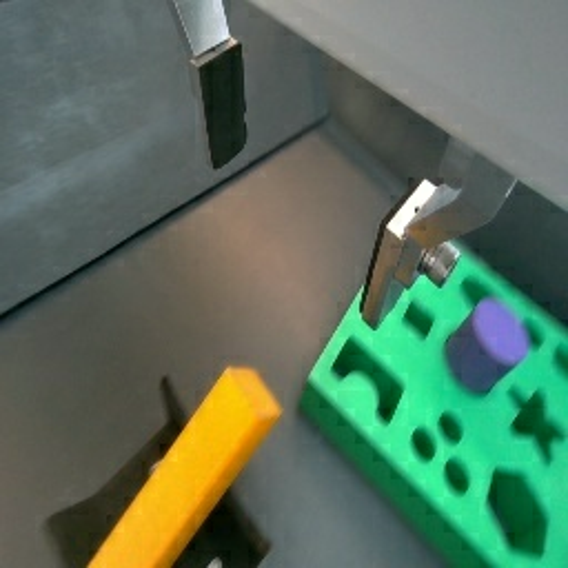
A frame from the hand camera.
the point at column 506, row 349 camera depth ... 29.5 centimeters.
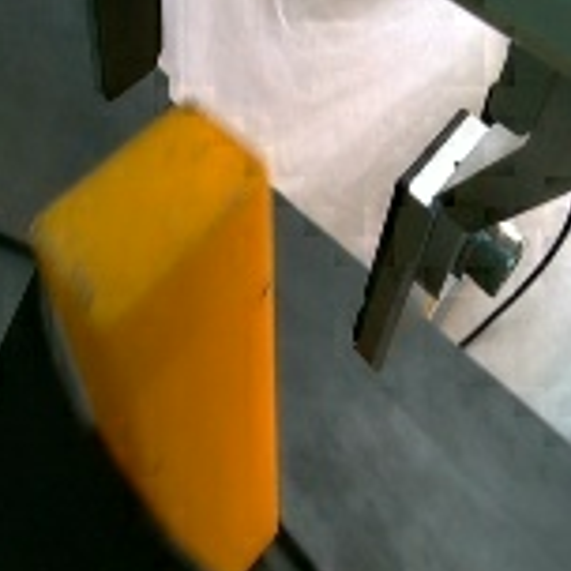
the point at column 422, row 490 camera depth ... 40.7 centimeters.
